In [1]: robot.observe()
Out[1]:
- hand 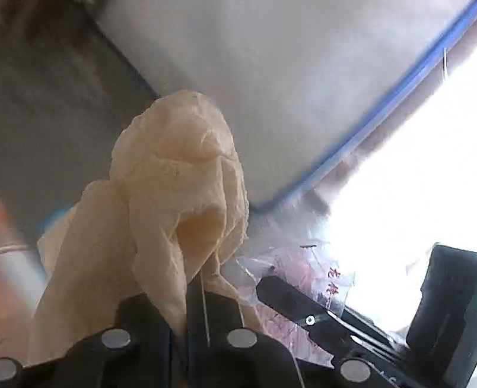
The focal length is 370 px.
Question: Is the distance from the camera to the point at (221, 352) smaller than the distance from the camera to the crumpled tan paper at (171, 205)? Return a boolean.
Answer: True

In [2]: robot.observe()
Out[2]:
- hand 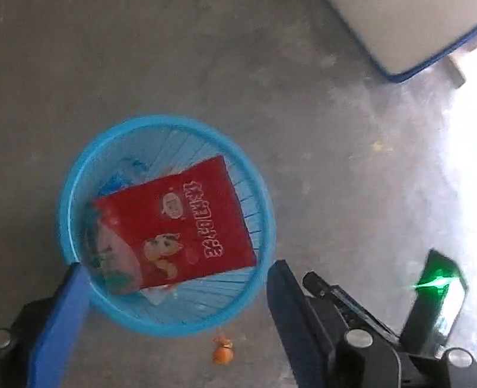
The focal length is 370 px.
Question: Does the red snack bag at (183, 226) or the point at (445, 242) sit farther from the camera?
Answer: The point at (445, 242)

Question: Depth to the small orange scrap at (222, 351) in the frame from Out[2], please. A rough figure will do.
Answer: 60 cm

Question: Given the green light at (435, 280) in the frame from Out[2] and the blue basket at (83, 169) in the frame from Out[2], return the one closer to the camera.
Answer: The green light

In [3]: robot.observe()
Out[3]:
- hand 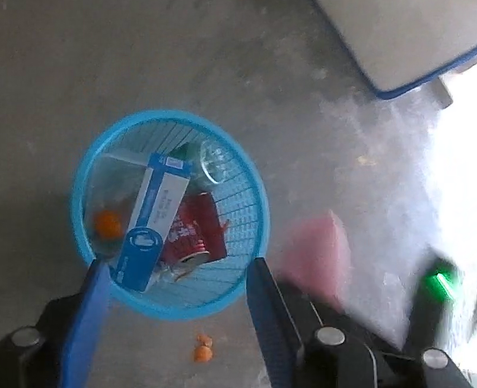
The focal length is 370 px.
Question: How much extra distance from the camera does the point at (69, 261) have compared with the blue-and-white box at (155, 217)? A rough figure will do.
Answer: 13 cm

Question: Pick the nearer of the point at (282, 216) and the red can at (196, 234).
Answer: The red can at (196, 234)

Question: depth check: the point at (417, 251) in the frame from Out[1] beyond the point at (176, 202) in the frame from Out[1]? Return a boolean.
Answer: True

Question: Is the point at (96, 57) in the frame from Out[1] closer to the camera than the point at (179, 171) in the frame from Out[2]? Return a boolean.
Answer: False

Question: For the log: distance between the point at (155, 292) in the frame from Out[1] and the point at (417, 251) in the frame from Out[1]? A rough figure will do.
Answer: 277 cm

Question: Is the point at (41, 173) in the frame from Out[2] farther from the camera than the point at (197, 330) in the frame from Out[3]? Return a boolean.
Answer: False

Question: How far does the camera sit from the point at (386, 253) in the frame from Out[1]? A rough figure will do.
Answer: 243 cm

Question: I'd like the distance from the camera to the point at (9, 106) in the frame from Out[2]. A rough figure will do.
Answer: 53 cm

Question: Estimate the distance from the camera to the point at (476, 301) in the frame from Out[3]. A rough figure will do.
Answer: 129 cm

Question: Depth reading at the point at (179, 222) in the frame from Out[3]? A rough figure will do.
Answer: 48 cm

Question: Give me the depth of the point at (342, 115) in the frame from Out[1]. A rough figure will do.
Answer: 135 cm

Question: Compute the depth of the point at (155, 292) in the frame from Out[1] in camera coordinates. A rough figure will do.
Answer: 9 cm

